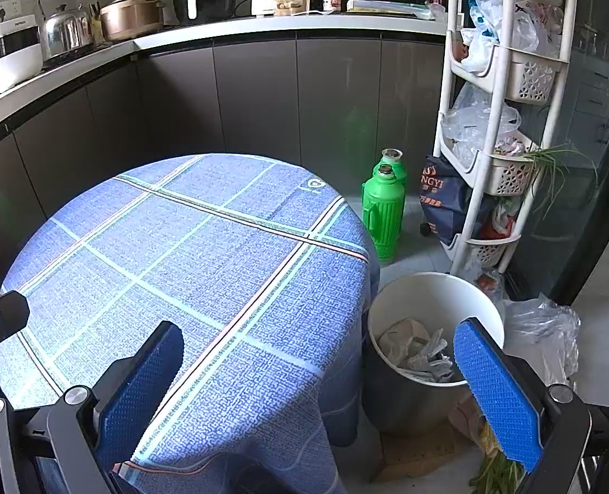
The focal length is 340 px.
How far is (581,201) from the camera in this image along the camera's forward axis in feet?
2.072

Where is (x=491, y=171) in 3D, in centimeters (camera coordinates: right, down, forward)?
(48.4, -19.3, 77.5)

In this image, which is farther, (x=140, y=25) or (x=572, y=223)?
(x=140, y=25)

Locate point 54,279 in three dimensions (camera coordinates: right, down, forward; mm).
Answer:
(-352, 49, 383)

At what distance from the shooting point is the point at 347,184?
137.3cm

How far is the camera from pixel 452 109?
0.969m

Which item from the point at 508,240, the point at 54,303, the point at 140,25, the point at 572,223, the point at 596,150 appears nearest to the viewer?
the point at 54,303

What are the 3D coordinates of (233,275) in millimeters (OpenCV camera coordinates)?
(-81, 33, 381)

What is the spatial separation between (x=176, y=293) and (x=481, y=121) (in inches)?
35.77

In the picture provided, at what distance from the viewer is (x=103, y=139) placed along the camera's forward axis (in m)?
0.908

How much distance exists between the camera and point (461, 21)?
0.768 m

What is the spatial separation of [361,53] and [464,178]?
0.561 metres

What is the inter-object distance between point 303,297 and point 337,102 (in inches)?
39.10

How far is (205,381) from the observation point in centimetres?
27.9

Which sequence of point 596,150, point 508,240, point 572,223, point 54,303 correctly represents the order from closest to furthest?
point 54,303, point 596,150, point 572,223, point 508,240

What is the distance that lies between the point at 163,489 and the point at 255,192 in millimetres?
421

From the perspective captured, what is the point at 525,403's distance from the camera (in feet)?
0.211

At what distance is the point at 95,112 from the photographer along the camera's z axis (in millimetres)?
849

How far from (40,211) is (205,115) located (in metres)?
0.727

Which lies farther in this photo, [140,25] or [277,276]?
[140,25]

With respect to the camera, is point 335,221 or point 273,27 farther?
point 273,27

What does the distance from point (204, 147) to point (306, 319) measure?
1.115 meters

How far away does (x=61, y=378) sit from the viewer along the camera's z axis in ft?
0.884
